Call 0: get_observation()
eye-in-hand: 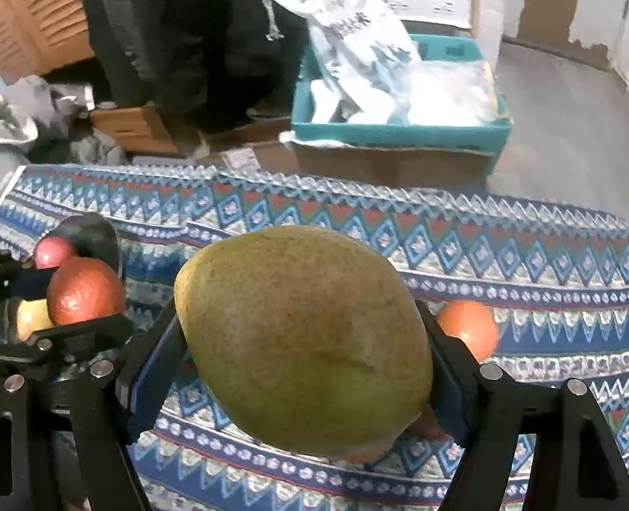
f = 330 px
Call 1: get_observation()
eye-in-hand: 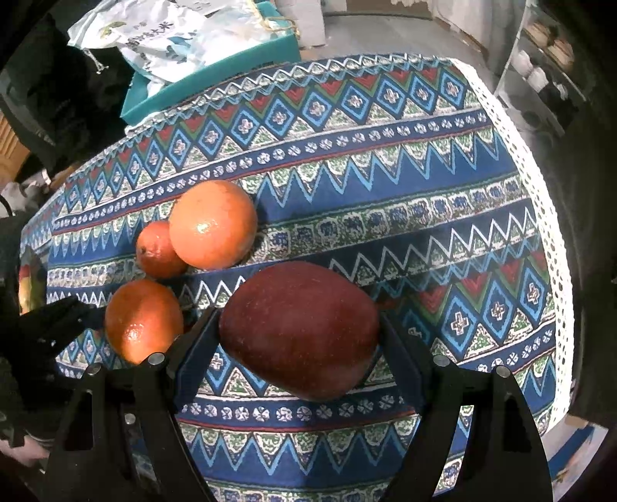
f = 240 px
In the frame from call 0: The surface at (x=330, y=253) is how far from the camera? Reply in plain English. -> Somewhere near 3.1 inches.
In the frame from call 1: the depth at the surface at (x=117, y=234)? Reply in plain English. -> Somewhere near 8.3 inches.
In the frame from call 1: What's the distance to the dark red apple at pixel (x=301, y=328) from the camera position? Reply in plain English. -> About 3.4 inches.
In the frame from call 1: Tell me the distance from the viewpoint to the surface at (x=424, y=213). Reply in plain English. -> It's roughly 6.2 inches from the lens.
